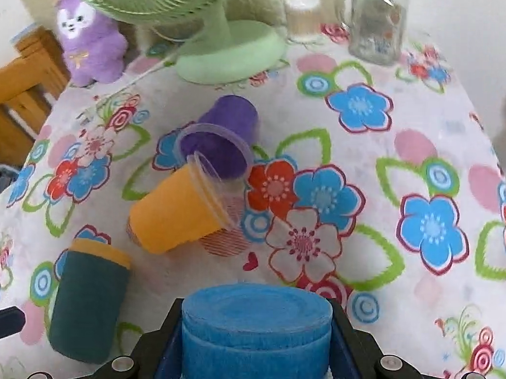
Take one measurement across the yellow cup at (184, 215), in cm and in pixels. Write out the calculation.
Real size ≈ 6.1 cm
Opposite edges: (157, 185), (203, 237)
Size in the image = √((203 - 157)² + (237 - 185)²) = 69 px
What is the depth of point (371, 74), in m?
0.36
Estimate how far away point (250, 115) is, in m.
0.30
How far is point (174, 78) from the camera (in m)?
0.42
